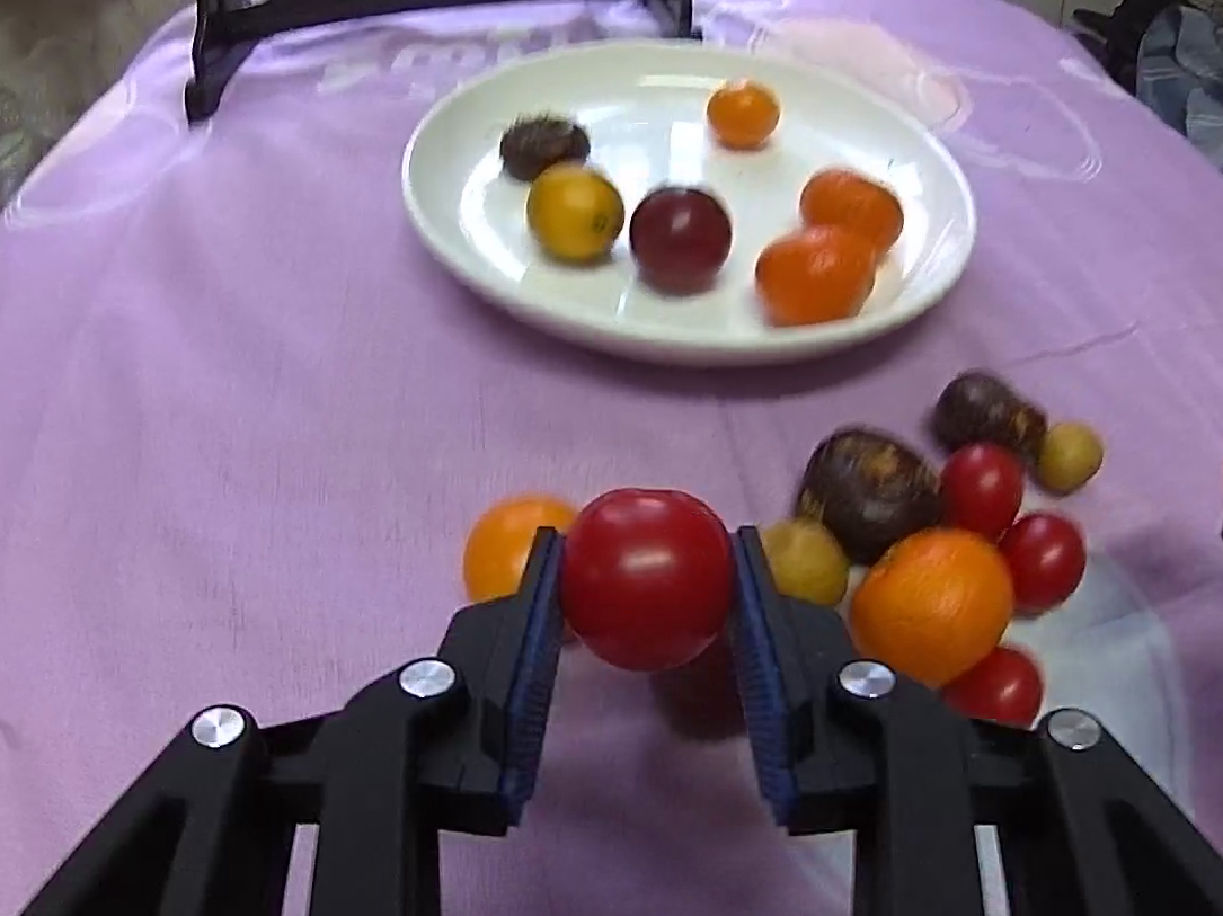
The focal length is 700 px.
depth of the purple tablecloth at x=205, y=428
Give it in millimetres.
212 mm
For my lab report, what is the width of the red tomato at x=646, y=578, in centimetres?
2.6 cm
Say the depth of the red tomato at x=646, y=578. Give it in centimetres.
9.9 cm
